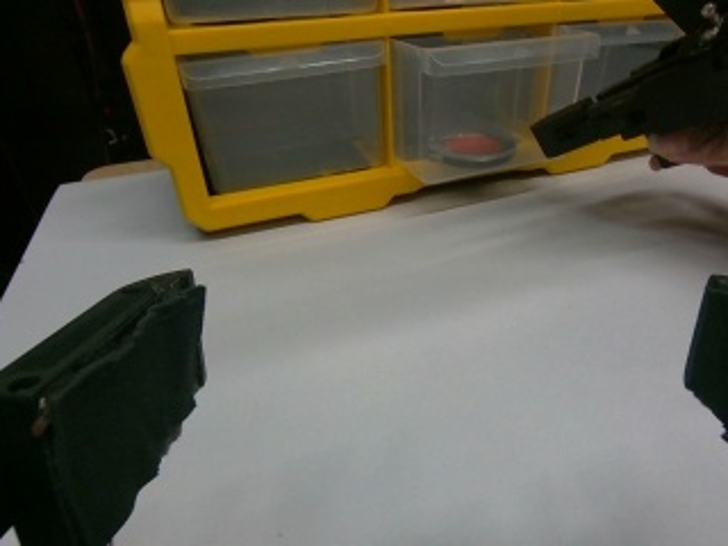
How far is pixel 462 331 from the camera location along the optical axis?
23.0 cm

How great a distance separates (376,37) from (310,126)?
6.6 centimetres

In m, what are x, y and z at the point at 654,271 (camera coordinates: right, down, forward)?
(0.159, -0.001, 0.260)

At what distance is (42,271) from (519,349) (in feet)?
0.88

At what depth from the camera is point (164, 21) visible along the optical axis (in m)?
0.26

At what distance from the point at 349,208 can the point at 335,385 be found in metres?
0.16

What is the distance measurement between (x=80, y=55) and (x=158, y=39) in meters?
1.04

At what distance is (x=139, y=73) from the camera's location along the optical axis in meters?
0.26

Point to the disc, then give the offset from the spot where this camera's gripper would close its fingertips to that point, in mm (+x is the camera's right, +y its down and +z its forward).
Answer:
(472, 146), offset (54, -91, 209)

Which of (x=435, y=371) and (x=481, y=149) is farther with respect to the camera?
(x=481, y=149)

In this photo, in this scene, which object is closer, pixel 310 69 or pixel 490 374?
pixel 490 374

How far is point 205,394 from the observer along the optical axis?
0.682ft

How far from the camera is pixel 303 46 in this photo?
0.930 feet

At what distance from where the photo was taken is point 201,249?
0.31 m

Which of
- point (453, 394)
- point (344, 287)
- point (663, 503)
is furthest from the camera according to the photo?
point (344, 287)

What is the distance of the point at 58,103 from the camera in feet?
3.65

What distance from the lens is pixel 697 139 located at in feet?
0.78

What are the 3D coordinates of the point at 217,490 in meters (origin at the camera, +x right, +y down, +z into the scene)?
(-0.050, 0.074, 0.171)
